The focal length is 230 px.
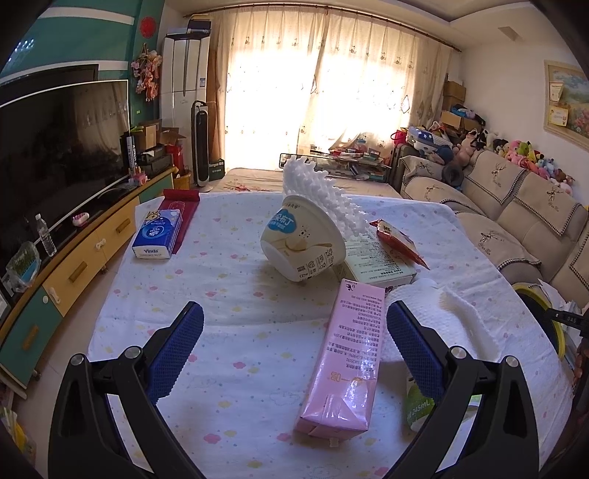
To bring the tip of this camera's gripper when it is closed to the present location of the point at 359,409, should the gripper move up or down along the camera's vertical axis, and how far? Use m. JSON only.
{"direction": "down", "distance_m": 0.056}

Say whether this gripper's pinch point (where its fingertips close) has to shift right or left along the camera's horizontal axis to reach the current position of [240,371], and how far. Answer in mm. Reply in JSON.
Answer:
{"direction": "left", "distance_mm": 41}

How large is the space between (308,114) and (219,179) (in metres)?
1.30

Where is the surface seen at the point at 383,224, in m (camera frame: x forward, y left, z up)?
(0.297, -0.125, 0.026)

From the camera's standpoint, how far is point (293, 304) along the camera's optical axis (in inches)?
8.67

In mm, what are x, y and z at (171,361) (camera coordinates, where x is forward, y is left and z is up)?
(71, 47, -46)

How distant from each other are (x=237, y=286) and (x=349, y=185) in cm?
211.2

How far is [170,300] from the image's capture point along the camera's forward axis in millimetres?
205

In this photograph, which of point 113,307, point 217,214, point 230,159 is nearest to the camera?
point 113,307

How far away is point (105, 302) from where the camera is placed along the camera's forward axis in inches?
7.16

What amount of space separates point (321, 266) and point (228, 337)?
0.11 meters

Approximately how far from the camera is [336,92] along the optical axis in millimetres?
2212

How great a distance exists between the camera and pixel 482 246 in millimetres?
929

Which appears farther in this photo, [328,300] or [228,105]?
[228,105]

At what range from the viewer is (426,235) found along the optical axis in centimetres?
35.9

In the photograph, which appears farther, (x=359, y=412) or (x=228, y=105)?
(x=228, y=105)

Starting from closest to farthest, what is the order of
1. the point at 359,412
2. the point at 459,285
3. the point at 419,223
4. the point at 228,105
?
1. the point at 359,412
2. the point at 459,285
3. the point at 419,223
4. the point at 228,105

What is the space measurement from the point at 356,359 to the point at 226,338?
0.11m

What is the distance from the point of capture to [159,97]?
5.496ft

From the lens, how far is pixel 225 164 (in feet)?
8.71

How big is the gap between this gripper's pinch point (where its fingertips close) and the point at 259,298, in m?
0.10

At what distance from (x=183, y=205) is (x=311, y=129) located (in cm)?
256.7

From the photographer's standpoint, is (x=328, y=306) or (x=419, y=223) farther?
(x=419, y=223)

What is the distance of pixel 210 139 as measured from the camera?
7.445 feet

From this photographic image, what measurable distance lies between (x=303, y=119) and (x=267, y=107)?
452 millimetres

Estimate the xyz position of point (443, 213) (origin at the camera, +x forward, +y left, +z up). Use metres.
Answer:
(0.422, -0.336, 0.064)

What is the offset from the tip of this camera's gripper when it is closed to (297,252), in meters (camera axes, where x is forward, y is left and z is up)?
(0.074, -0.004, 0.026)
